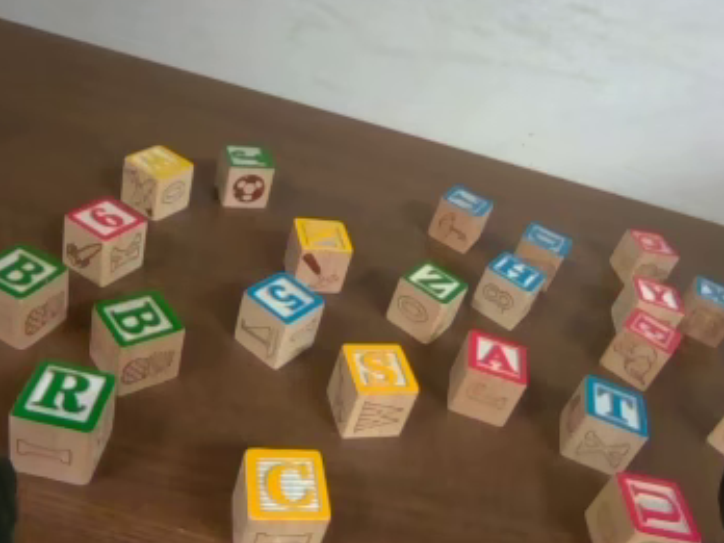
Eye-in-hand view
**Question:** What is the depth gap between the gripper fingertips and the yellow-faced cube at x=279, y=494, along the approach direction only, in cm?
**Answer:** 10.5

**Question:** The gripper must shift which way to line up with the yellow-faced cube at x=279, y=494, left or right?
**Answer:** left

